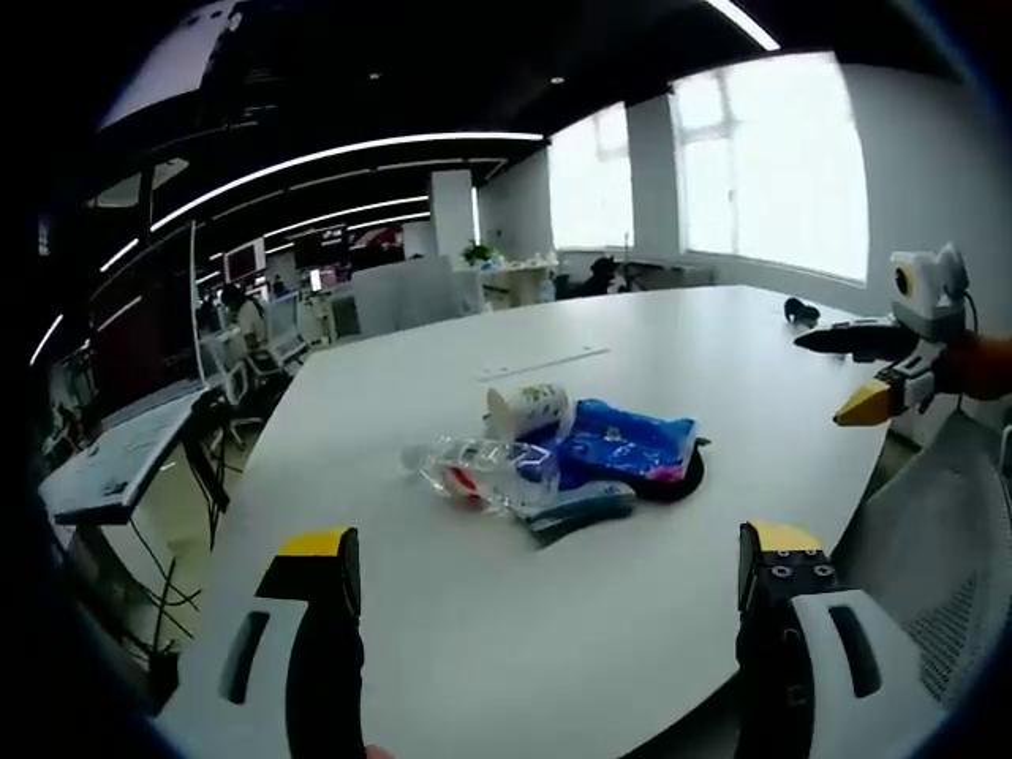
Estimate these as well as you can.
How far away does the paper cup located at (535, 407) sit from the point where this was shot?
That's 380 mm.
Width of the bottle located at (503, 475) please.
About 59 mm, judging by the image.
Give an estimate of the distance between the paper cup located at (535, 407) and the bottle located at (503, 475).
About 88 mm, straight-line.
